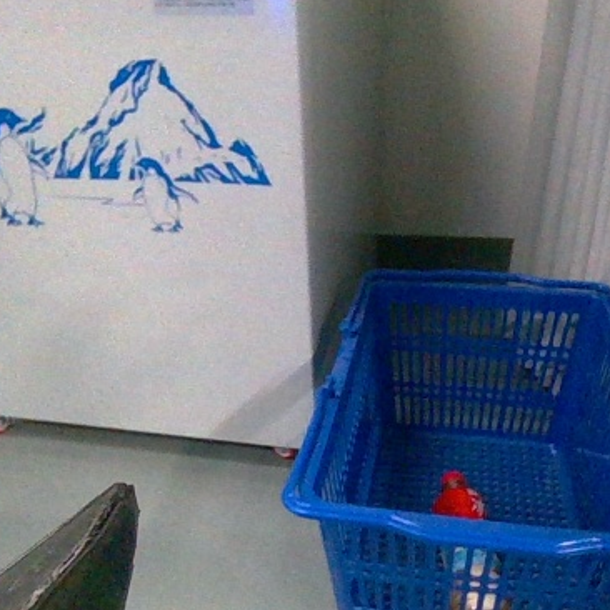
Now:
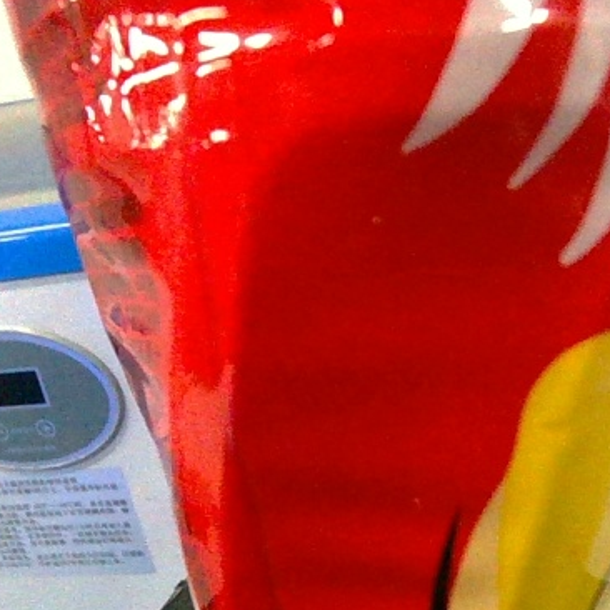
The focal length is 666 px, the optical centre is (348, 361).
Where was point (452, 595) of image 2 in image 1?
out of view
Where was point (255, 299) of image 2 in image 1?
out of view
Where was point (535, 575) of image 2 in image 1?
out of view
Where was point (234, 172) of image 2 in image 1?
out of view
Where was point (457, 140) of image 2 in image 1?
out of view
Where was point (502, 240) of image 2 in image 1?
out of view
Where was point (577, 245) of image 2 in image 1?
out of view
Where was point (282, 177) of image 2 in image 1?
out of view
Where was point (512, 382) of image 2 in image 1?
out of view
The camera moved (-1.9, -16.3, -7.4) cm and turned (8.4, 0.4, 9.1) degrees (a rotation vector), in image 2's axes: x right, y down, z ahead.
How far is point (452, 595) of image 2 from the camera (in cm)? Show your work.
Match in image 1: out of view, so can't triangulate
Estimated depth ≈ 6.7 cm
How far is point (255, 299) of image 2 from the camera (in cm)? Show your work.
Match in image 1: out of view, so can't triangulate
Estimated depth ≈ 6.1 cm
